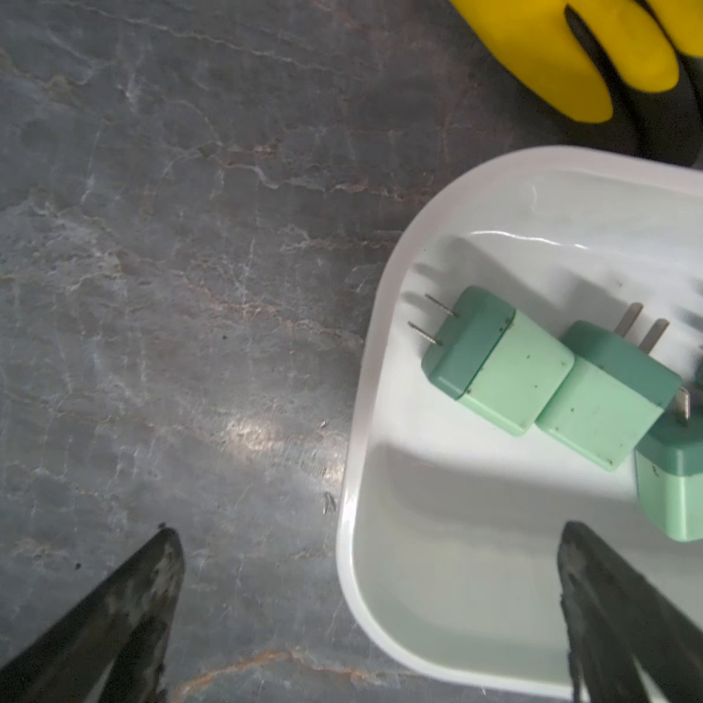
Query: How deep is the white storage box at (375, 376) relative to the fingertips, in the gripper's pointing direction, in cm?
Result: 3.3
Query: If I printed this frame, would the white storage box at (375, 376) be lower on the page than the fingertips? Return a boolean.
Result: false
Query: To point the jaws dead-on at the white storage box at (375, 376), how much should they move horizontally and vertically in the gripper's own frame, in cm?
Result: 0.4 to the right, 3.0 up
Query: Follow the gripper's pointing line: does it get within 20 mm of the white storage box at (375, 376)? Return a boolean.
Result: false
